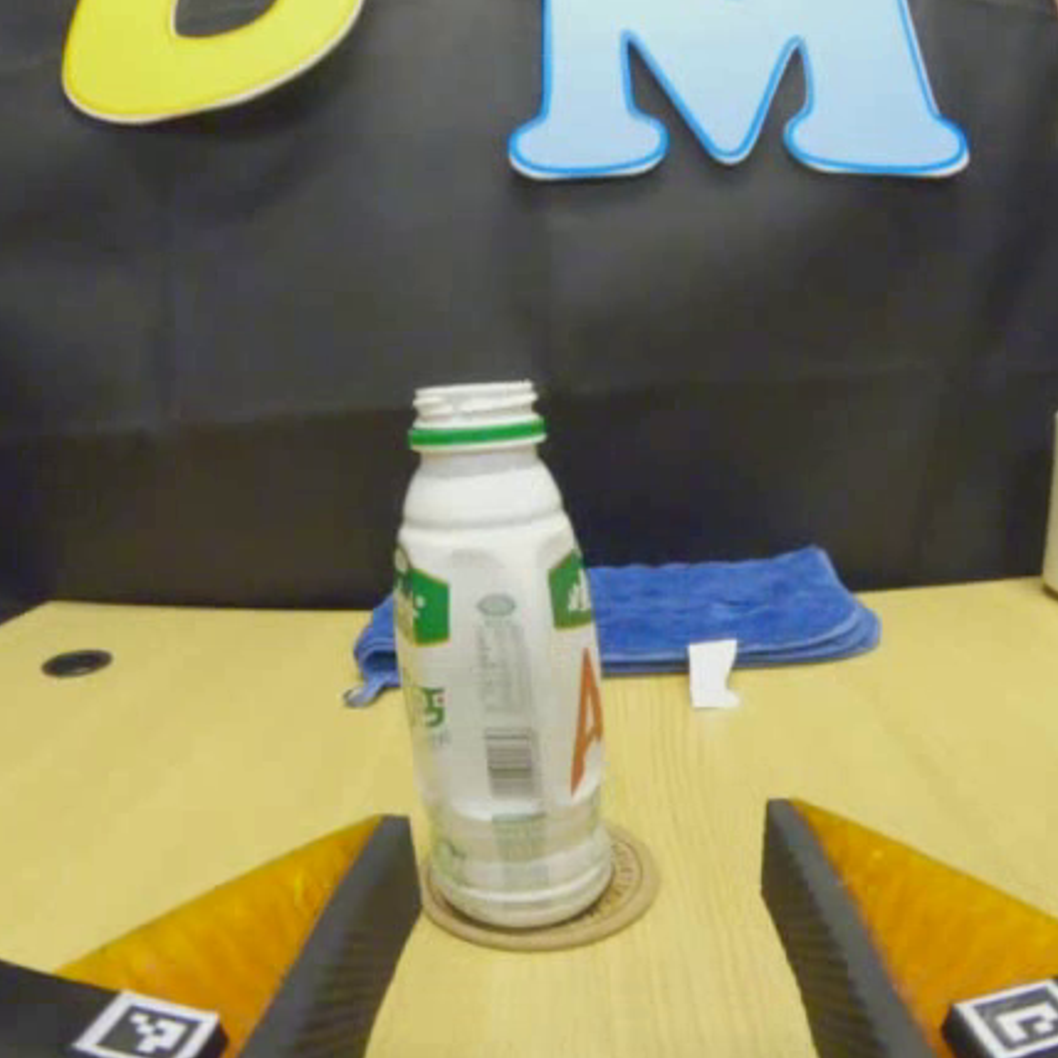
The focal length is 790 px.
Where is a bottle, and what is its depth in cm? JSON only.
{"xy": [500, 663], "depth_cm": 20.9}
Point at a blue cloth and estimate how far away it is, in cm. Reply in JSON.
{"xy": [774, 601], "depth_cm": 52.3}
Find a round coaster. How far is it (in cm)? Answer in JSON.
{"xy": [631, 886], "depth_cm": 25.9}
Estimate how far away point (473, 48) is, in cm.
55.6
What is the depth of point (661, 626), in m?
0.49
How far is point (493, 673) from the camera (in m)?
0.21
